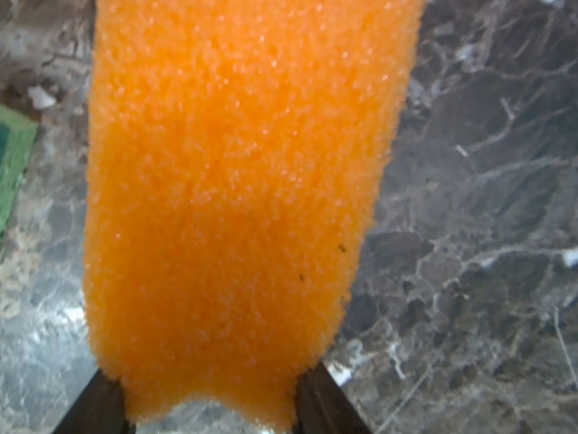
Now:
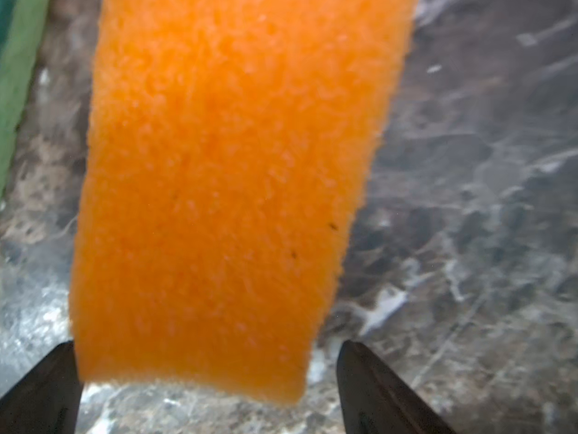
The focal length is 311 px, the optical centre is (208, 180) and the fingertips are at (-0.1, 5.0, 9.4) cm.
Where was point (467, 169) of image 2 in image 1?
[408, 263]
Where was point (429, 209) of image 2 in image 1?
[373, 297]
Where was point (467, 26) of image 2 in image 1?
[407, 138]
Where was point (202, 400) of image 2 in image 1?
out of view
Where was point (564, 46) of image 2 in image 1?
[496, 157]
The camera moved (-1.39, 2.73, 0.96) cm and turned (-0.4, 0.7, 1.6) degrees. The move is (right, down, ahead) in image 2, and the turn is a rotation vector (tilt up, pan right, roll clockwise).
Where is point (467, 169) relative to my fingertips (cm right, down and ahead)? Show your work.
Same point in image 1: (408, 263)
Lens distortion: small, but non-square pixels can throw off triangulation
Depth ≈ 9.9 cm
Right of the camera = (x - centre x) · depth / focal length = (467 - 208) · 9.9 / 311 = 8.2 cm
Down from the camera = (y - centre y) · depth / focal length = (169 - 180) · 9.9 / 311 = -0.4 cm
From the fingertips = (right, down, depth) - fingertips = (8.2, -0.4, 9.9) - (-0.1, 5.0, 9.4) = (8.3, -5.4, 0.5) cm
Is that point where the fingertips would close? no
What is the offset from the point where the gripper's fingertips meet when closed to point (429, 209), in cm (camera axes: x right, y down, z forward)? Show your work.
Same point in image 1: (373, 297)
Lens distortion: small
With the camera's turn undone = (373, 297) rotated by (0.4, -0.7, -1.6) degrees = (371, 289)
Shift in y = 289 - 209 = 80 px
Pixels from centre = 289 - 180 = 109 px
Depth = (focal length · move down - pixels from centre · move ahead) / shift = (311 · 2.73 - 109 · 0.96) / 80 = (849.03 - 104.64) / 80 = 744.39 / 80 = 9.3 cm
Right of the camera = (x - centre x) · depth / focal length = (429 - 208) · 9.3 / 311 = 6.6 cm
Down from the camera = (y - centre y) · depth / focal length = (209 - 180) · 9.3 / 311 = 0.9 cm
From the fingertips = (right, down, depth) - fingertips = (6.6, 0.9, 9.3) - (-0.1, 5.0, 9.4) = (6.7, -4.1, -0.1) cm
Is that point where the fingertips would close? no
